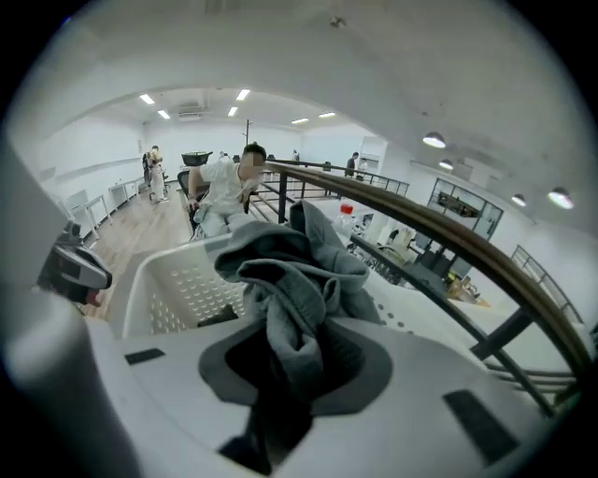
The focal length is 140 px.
Looking at the point at (378, 180) and the point at (198, 260), what sits nearer the lens is the point at (198, 260).
The real-world distance between the point at (221, 240) and the point at (391, 319) is approximately 25 centimeters.
Seen from the camera, the point at (179, 291) lies at a depth of 17 centimeters.
In this photo, of the point at (221, 240) and the point at (393, 288), the one closer to the camera is the point at (393, 288).
Looking through the camera, the point at (391, 319) is about 14 centimeters away.
The distance from the camera to the point at (172, 278) is 15 centimeters.
